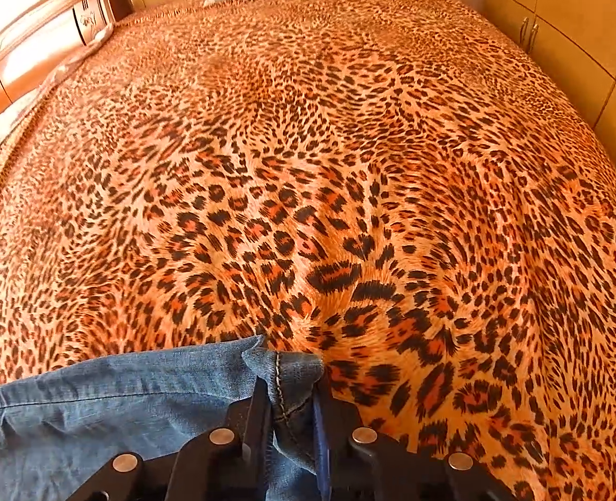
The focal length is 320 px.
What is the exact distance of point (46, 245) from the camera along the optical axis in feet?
0.803

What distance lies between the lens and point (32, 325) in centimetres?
19.8

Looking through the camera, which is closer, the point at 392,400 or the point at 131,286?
the point at 392,400

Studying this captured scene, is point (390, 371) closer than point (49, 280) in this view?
Yes

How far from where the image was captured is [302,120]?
0.286m

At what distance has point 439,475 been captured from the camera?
0.187 ft

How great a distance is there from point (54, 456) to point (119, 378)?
0.318 feet

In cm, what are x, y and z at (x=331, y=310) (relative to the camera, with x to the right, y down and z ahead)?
(1.4, 3.5, 18.6)

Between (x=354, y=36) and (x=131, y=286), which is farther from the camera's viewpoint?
(x=354, y=36)

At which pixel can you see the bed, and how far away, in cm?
[332, 170], 24.4 cm

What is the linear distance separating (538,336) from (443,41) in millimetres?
477

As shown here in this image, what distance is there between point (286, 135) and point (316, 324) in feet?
0.578

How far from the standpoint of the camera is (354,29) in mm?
430

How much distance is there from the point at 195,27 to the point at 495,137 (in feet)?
2.062

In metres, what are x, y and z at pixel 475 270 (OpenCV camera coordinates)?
(0.113, 0.010, 0.192)

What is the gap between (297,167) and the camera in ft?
0.817

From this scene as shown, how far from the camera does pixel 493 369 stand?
15.7cm

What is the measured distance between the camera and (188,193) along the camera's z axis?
0.815 ft
